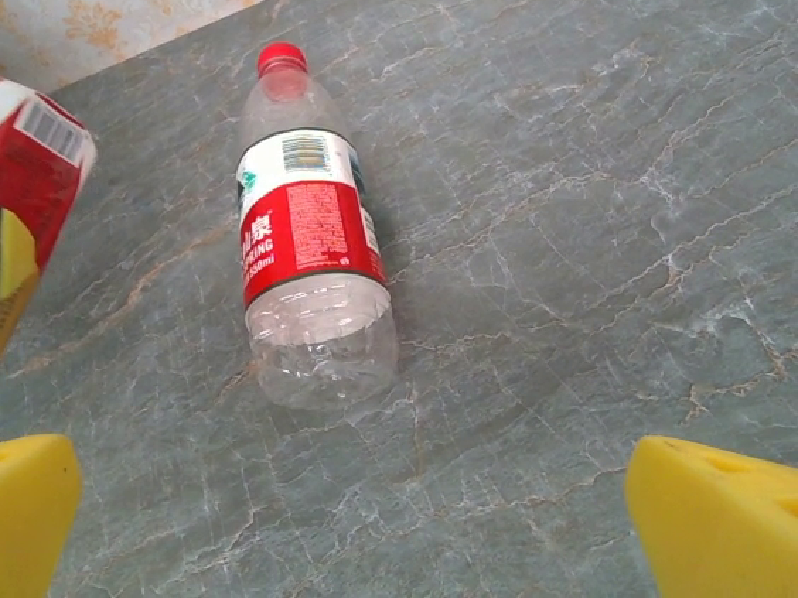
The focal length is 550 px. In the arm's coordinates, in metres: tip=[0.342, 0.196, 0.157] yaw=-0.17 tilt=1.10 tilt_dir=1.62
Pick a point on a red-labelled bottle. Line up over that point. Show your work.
Red-labelled bottle: pixel (324, 347)
Where the gripper would land: (507, 551)
Gap right in the picture ≈ -0.057 m
Gap up in the picture ≈ 0.076 m
Picture right, in the arm's axes = (cos(yaw), sin(yaw)) = (cos(-0.17), sin(-0.17)) = (0.986, -0.169)
Picture up, in the arm's axes = (-sin(yaw), cos(yaw)) = (0.169, 0.986)
Move = gap right × picture right + gap up × picture up = -0.057 × (0.986, -0.169) + 0.076 × (0.169, 0.986) = (-0.043, 0.085) m
Target = tip + move = (0.342, 0.196) + (-0.043, 0.085) = (0.299, 0.281) m
Distance to move = √((-0.043)² + 0.085²) = 0.095 m
Lined up to begin with (within 0.02 m)? 0.095 ≥ 0.02, so no
